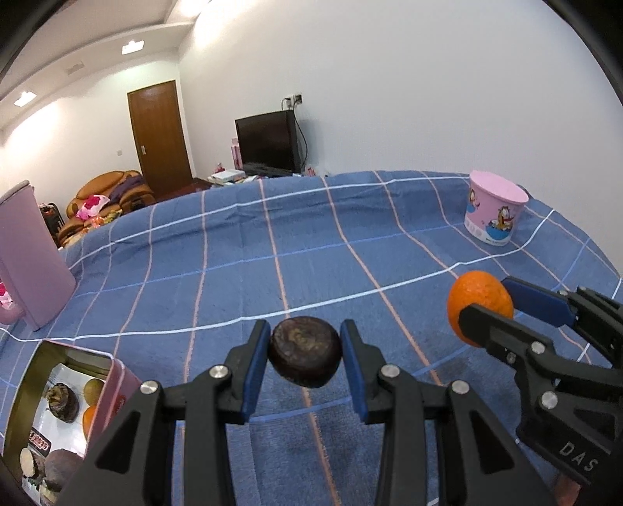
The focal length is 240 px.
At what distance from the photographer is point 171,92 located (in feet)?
9.18

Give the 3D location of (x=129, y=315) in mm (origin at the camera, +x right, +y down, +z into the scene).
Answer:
(-199, 56, 214)

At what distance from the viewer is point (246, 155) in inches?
72.76

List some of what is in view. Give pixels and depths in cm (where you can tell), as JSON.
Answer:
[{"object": "orange", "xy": [477, 300], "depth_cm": 9.9}, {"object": "blue checked cloth", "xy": [312, 241], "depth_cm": 29.9}, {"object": "pink tin box", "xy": [113, 383]}]

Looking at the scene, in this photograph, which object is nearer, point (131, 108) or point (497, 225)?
point (497, 225)

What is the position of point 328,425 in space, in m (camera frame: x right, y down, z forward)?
(0.015, 0.100, 0.125)

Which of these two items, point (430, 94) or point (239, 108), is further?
point (239, 108)

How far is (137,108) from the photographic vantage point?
253.6cm

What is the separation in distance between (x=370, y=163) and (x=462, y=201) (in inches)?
38.37

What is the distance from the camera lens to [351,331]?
10.7 cm

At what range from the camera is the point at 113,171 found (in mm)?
2708

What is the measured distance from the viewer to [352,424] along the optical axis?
0.407 feet

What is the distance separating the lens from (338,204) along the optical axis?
319mm

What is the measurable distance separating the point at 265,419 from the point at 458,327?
0.13 metres

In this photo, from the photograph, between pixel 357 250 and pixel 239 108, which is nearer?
pixel 357 250

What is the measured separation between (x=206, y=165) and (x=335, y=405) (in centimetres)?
378.5

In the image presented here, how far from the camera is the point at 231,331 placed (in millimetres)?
194

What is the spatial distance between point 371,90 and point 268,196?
1076 millimetres
